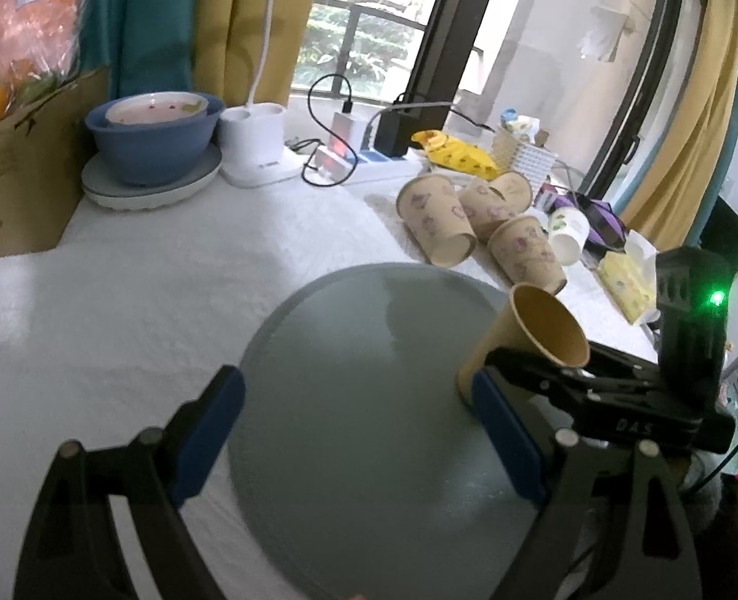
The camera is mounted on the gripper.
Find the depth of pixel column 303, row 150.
approx. 448 mm
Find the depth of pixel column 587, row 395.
approx. 143 mm
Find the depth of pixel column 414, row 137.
approx. 507 mm
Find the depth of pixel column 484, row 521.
approx. 165 mm
